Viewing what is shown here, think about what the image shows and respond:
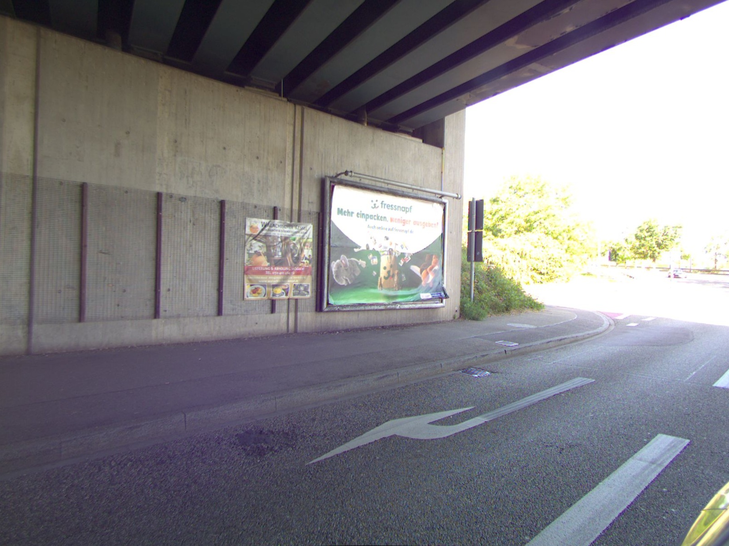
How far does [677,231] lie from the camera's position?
49.0 meters

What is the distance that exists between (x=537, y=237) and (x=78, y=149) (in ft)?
160

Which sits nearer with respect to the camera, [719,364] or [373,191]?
[719,364]

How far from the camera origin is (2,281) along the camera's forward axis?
6208mm

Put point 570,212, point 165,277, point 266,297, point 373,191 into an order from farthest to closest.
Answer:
point 570,212 > point 373,191 > point 266,297 > point 165,277

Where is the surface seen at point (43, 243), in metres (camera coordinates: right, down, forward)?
(-4.54, -0.41, 6.45)

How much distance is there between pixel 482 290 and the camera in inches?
602

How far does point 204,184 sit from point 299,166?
6.65ft

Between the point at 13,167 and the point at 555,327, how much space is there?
11198 mm

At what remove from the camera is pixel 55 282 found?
656 centimetres

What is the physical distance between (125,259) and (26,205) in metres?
1.42

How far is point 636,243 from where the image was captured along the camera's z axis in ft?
202

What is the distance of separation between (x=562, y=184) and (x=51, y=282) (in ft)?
206

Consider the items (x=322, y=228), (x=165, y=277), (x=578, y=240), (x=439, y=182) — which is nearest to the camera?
(x=165, y=277)

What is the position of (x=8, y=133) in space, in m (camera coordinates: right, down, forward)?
(-4.87, -1.85, 6.21)

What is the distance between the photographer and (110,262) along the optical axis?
7.00 metres

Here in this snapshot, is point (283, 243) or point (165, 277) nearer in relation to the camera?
point (165, 277)

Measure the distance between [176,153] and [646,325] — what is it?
13844mm

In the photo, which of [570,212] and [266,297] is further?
[570,212]

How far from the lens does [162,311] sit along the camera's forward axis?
24.6 ft

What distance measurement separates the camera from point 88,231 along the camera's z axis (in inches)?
268

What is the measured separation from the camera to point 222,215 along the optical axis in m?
8.09

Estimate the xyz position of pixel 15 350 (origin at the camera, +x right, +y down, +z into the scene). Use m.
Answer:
(-4.83, 1.03, 6.33)
